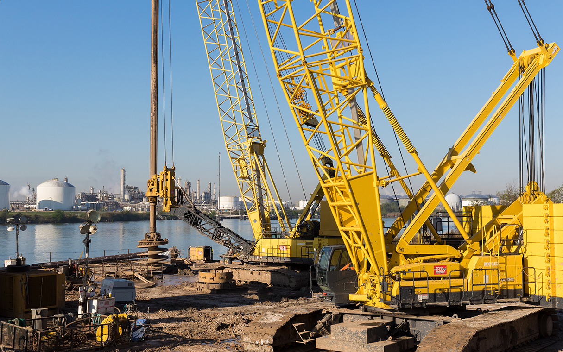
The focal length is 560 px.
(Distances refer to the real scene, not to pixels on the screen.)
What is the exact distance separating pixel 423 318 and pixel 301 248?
14.0m

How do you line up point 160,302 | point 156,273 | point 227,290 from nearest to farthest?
point 160,302, point 227,290, point 156,273

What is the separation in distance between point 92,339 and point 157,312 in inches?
223

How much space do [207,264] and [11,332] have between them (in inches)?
943

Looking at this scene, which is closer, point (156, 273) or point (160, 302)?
point (160, 302)

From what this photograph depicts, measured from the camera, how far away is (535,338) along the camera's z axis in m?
14.7

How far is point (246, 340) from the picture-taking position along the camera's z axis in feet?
43.7

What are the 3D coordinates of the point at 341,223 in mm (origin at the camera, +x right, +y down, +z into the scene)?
(1558, 1242, 14757)

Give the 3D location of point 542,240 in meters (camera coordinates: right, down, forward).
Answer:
(6.38, 1.57, 14.01)

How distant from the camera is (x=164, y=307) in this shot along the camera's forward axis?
2018cm

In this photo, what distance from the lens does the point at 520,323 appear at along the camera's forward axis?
44.6 ft

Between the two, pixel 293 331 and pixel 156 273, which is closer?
pixel 293 331

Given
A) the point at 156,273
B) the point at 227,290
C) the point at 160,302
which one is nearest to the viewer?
the point at 160,302

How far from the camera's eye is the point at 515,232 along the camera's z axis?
1513 centimetres

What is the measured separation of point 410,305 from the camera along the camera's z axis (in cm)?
1310

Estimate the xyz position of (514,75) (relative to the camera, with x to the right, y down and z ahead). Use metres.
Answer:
(6.34, -2.74, 15.56)

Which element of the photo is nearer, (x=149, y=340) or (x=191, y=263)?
(x=149, y=340)

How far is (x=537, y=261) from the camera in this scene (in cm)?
1406

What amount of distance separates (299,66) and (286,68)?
342 millimetres

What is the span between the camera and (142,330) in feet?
46.6

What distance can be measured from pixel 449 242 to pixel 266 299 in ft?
29.7

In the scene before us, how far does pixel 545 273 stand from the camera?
13.9 meters

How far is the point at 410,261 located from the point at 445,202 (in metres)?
1.79
